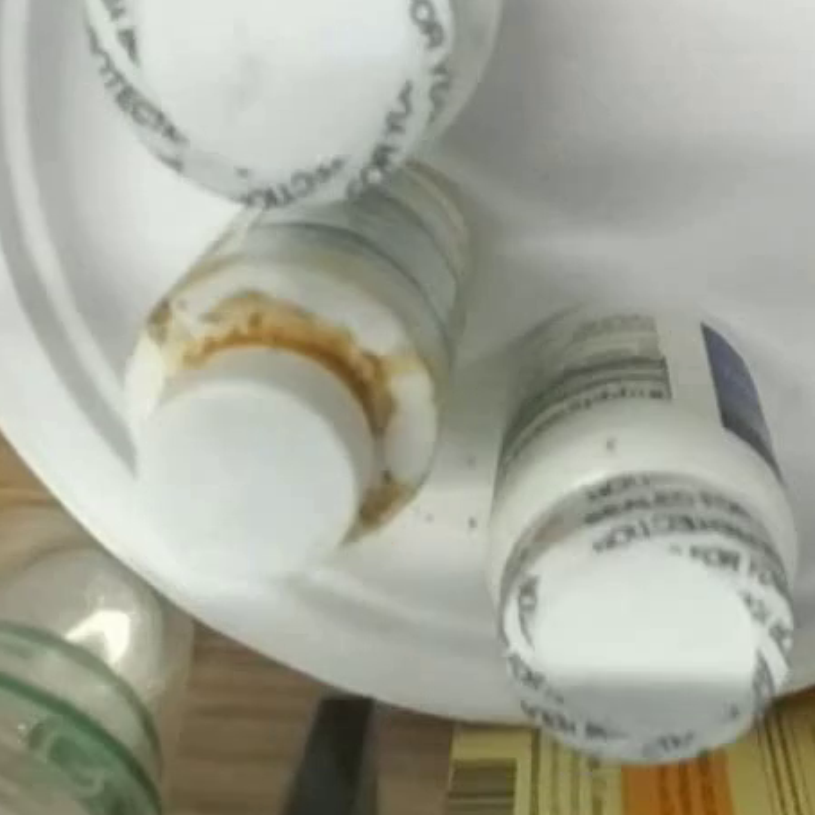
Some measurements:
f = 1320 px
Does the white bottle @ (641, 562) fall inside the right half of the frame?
Yes
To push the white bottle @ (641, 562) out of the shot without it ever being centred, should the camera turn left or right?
Left
